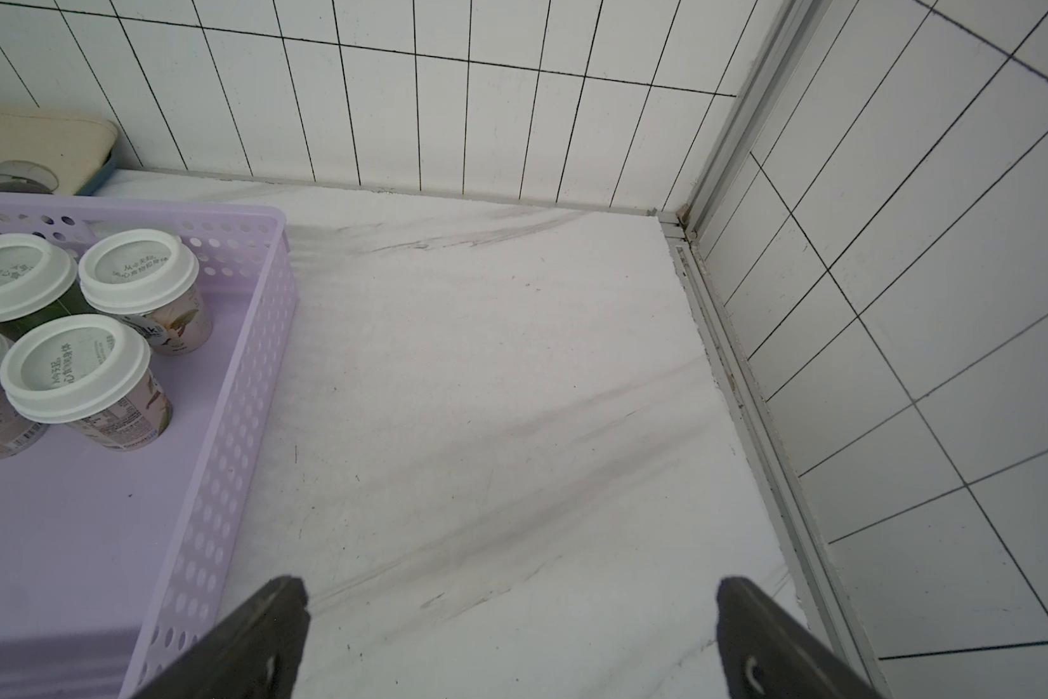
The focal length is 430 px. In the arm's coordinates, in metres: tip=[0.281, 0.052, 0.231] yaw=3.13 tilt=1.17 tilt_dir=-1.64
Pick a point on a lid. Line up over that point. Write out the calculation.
Lid: at (141, 268)
Where the gripper would land: (466, 688)
Error right in the picture ~ -0.267 m
Error up in the picture ~ 0.229 m
Picture right, in the arm's axes = (cos(yaw), sin(yaw)) = (cos(3.13), sin(3.13)) = (-1.000, 0.012)
Picture up, in the arm's axes = (-sin(yaw), cos(yaw)) = (-0.012, -1.000)
Move = error right * picture right + error up * picture up = -0.267 * (-1.000, 0.012) + 0.229 * (-0.012, -1.000) = (0.264, -0.232) m
Goal = tip + move = (0.281, 0.052) + (0.264, -0.232) = (0.545, -0.180) m
Distance to move = sqrt(0.264**2 + (-0.232)**2) = 0.351 m
Already lined up (within 0.02 m)? 0.351 >= 0.02, so no
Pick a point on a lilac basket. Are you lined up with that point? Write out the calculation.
Lilac basket: at (77, 540)
Where the gripper would land: (466, 688)
Error right in the picture ~ -0.259 m
Error up in the picture ~ 0.067 m
Picture right, in the arm's axes = (cos(yaw), sin(yaw)) = (cos(3.13), sin(3.13)) = (-1.000, 0.012)
Picture up, in the arm's axes = (-sin(yaw), cos(yaw)) = (-0.012, -1.000)
Move = error right * picture right + error up * picture up = -0.259 * (-1.000, 0.012) + 0.067 * (-0.012, -1.000) = (0.258, -0.070) m
Goal = tip + move = (0.281, 0.052) + (0.258, -0.070) = (0.539, -0.018) m
Distance to move = sqrt(0.258**2 + (-0.070)**2) = 0.267 m
Lined up (within 0.02 m)? 0.267 >= 0.02, so no
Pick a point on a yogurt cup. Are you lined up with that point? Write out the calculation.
Yogurt cup: at (77, 379)
Where the gripper would land: (466, 688)
Error right in the picture ~ -0.257 m
Error up in the picture ~ 0.136 m
Picture right, in the arm's axes = (cos(yaw), sin(yaw)) = (cos(3.13), sin(3.13)) = (-1.000, 0.012)
Picture up, in the arm's axes = (-sin(yaw), cos(yaw)) = (-0.012, -1.000)
Move = error right * picture right + error up * picture up = -0.257 * (-1.000, 0.012) + 0.136 * (-0.012, -1.000) = (0.255, -0.139) m
Goal = tip + move = (0.281, 0.052) + (0.255, -0.139) = (0.536, -0.087) m
Distance to move = sqrt(0.255**2 + (-0.139)**2) = 0.290 m
Lined up (within 0.02 m)? 0.290 >= 0.02, so no
